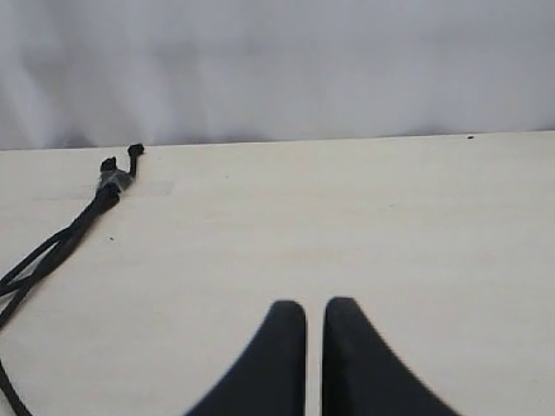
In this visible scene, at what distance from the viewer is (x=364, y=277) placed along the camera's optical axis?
0.496 meters

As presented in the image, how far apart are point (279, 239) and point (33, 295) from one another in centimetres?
20.5

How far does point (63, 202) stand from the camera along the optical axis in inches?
25.69

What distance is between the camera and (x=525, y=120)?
0.719 m

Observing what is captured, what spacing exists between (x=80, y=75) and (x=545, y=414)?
60.3 centimetres

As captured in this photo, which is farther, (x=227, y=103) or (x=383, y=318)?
(x=227, y=103)

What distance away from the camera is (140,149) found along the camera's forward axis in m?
0.749

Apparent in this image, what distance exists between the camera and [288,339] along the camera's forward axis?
0.319ft

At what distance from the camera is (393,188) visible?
2.050 ft

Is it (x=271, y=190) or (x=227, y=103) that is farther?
(x=227, y=103)

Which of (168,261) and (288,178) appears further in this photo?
(288,178)

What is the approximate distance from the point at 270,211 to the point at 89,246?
0.551 ft

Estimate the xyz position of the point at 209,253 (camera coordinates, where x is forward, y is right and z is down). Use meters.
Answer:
(0.546, -0.059, 0.040)

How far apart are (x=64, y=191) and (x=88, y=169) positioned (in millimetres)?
54

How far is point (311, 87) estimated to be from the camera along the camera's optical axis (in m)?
0.721

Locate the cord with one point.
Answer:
[55,256]

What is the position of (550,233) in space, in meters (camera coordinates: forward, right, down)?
(0.532, 0.232, 0.022)

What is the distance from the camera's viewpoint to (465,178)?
0.633 m
